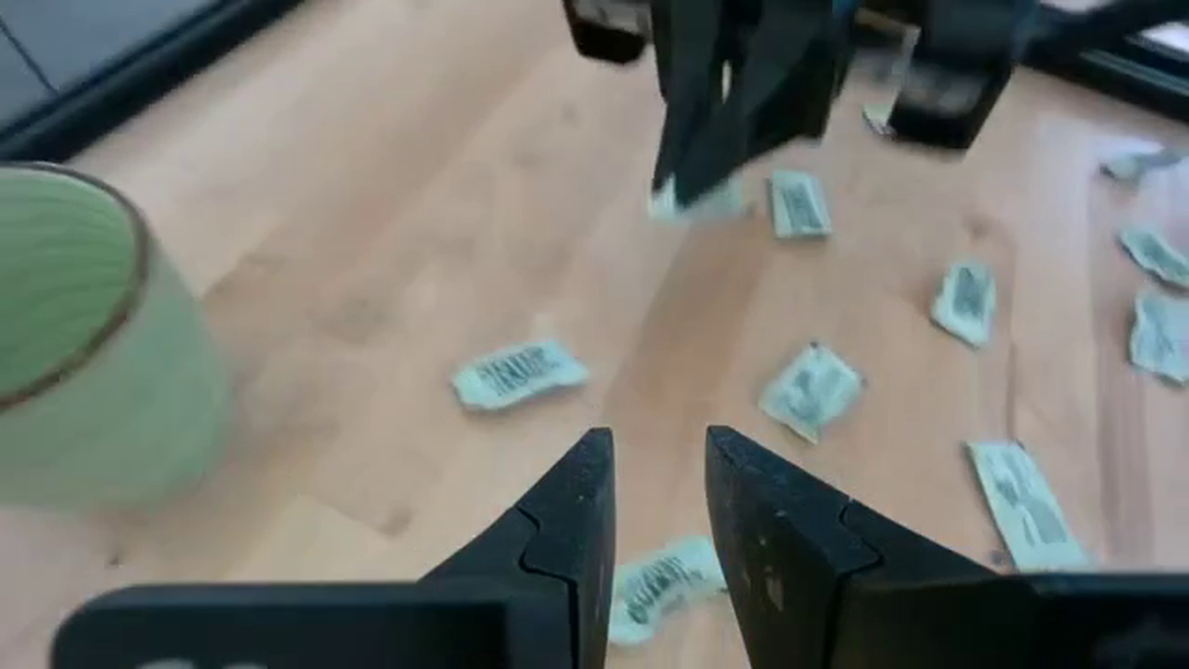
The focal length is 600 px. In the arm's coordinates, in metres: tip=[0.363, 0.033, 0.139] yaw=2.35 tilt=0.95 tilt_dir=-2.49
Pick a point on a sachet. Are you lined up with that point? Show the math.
Sachet: at (654, 580)
Where the gripper would land if lowered straight down: (560, 599)
Offset right in the picture ~ 0.037 m
Offset up in the picture ~ 0.009 m
Picture right, in the arm's axes = (cos(yaw), sin(yaw)) = (cos(2.35), sin(2.35)) = (-0.703, 0.711)
Picture up, in the arm's axes = (-sin(yaw), cos(yaw)) = (-0.711, -0.703)
Move = offset right * picture right + offset up * picture up = 0.037 * (-0.703, 0.711) + 0.009 * (-0.711, -0.703) = (-0.032, 0.020) m
New position = tip + move = (0.363, 0.033) + (-0.032, 0.020) = (0.331, 0.053) m
Distance to move = sqrt((-0.032)**2 + 0.020**2) = 0.038 m
Lined up (within 0.02 m)? 0.038 >= 0.02, so no
